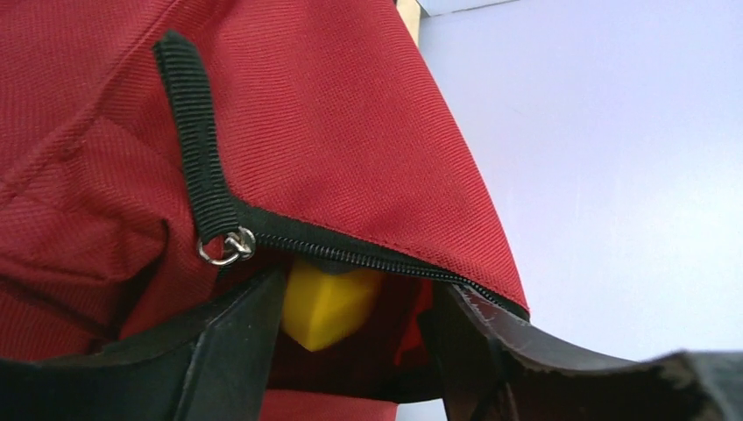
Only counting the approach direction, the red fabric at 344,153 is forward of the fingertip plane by 1.7 cm.
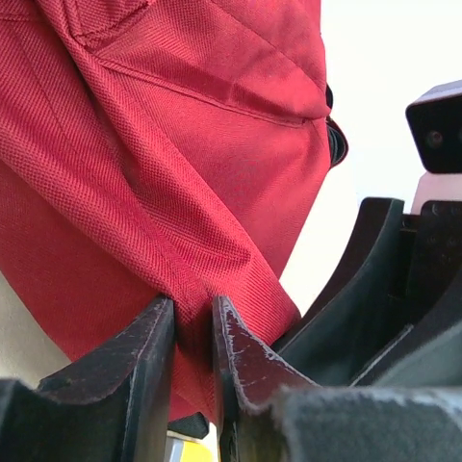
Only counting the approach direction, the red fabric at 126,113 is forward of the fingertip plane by 5.7 cm.
